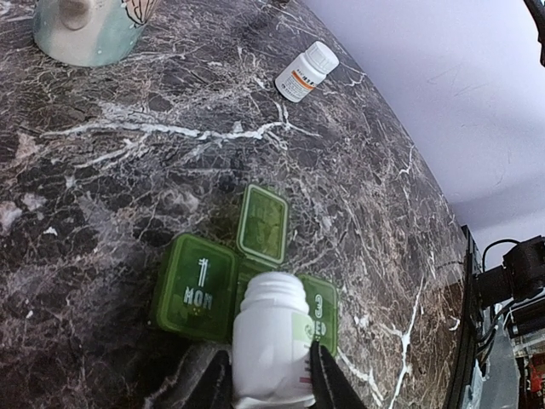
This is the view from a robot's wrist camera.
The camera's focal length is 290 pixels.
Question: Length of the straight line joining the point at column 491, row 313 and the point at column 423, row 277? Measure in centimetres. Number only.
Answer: 33.4

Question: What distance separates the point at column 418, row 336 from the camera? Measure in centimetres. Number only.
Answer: 23.8

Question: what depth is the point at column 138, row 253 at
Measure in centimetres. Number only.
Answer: 12.1

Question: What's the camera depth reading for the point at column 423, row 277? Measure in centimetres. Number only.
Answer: 29.4

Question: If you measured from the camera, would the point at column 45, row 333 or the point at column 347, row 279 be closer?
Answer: point at column 45, row 333

